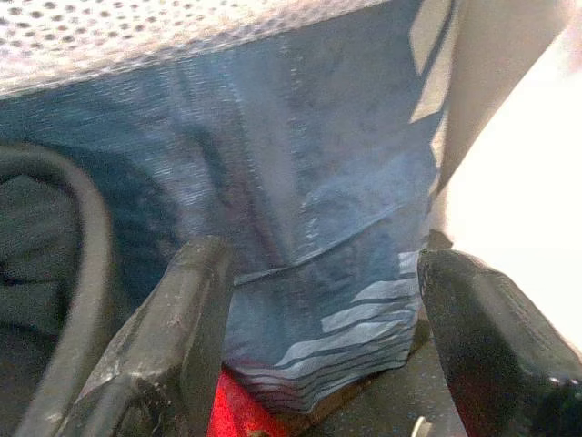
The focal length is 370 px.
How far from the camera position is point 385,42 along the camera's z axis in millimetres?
306

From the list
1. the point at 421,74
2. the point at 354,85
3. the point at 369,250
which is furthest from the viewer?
the point at 369,250

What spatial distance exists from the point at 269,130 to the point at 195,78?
6.8 cm

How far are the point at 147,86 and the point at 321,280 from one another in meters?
0.26

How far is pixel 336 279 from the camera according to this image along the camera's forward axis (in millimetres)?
413

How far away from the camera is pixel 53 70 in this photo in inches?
7.46

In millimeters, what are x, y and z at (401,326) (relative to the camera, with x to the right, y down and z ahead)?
(162, 166, 560)

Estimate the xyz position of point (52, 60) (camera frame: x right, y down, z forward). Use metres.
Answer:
(-0.122, -0.079, 0.186)

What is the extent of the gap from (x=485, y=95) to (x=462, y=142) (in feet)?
0.22

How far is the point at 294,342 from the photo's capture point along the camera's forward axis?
443 mm

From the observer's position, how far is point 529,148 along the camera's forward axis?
394 mm

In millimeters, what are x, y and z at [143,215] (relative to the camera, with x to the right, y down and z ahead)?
(-111, -1, 272)

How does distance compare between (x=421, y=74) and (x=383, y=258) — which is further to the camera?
(x=383, y=258)

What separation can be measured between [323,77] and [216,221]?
13.9cm

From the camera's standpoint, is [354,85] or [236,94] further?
[354,85]

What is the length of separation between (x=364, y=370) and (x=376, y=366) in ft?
0.09

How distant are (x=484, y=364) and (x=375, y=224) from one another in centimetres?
33.8

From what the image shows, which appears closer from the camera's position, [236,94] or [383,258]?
[236,94]

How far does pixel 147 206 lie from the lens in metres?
0.27

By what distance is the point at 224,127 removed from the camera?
256 millimetres

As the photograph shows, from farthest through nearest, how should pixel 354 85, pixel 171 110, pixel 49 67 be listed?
1. pixel 354 85
2. pixel 171 110
3. pixel 49 67

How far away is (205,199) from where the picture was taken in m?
0.28

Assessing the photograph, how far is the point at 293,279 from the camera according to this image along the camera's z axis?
14.72 inches
